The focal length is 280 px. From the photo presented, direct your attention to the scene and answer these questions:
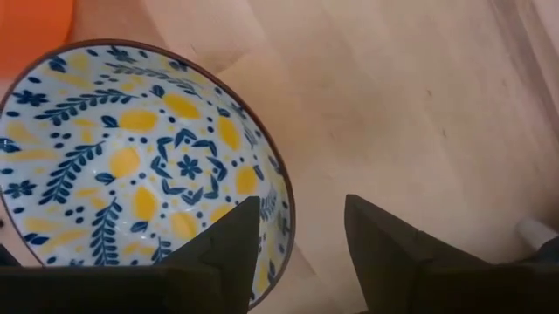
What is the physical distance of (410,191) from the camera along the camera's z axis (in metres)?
0.146

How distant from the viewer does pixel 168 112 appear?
130mm

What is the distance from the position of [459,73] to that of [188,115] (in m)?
0.124

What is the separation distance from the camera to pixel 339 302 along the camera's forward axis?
17.5 centimetres

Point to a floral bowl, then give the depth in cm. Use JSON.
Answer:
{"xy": [132, 166], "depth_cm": 14.1}

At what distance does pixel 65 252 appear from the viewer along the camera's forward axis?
12.7 cm

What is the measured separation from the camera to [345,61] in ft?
0.435

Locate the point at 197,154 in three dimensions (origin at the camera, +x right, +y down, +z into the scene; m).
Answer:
(-0.040, -0.002, 0.141)

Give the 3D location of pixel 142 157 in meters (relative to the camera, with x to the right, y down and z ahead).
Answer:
(-0.068, -0.001, 0.141)

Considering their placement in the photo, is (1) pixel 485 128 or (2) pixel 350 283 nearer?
(1) pixel 485 128

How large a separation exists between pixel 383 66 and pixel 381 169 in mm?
51

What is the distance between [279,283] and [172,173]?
0.097m

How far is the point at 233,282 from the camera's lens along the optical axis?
68 mm

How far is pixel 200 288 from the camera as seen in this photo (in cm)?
4.6

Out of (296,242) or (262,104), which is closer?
(262,104)

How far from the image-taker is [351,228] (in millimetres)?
98

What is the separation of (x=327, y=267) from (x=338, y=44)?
0.124 meters
